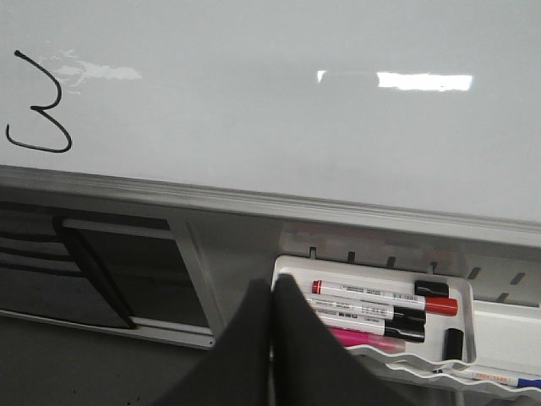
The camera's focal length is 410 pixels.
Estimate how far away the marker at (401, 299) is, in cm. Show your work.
Actual size: about 14.4 cm
Endpoints: (312, 285), (457, 308)
Size in the image = sqrt((457 - 312)^2 + (308 - 285)^2) = 147 px
Depth = focal length * actual size / size in the image = 410 * 14.4 / 147 = 40.2 cm
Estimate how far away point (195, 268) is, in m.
0.485
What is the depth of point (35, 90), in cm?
33.6
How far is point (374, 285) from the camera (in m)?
0.432
